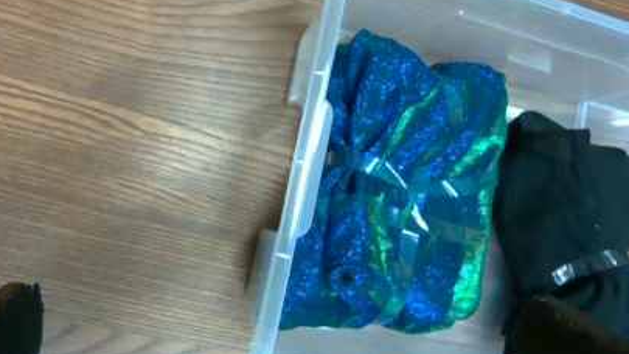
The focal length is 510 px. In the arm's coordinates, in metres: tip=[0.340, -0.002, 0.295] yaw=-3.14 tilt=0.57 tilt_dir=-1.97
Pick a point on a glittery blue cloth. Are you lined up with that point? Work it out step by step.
Glittery blue cloth: pixel (390, 250)
Where the gripper would land: (184, 202)
Gap right in the image ≈ 0.132 m
Gap up in the image ≈ -0.027 m
Image right, in the arm's axes = (cos(yaw), sin(yaw)) = (cos(-3.14), sin(-3.14)) = (-1.000, -0.002)
Image up, in the arm's axes = (-sin(yaw), cos(yaw)) = (0.002, -1.000)
Move = gap right · image right + gap up · image up = 0.132 · (-1.000, -0.002) + (-0.027) · (0.002, -1.000) = (-0.132, 0.027) m
Target = tip + move = (0.340, -0.002) + (-0.132, 0.027) = (0.208, 0.025) m
Distance to move = √((-0.132)² + 0.027²) = 0.135 m
Lined up (within 0.02 m)? 0.135 ≥ 0.02, so no
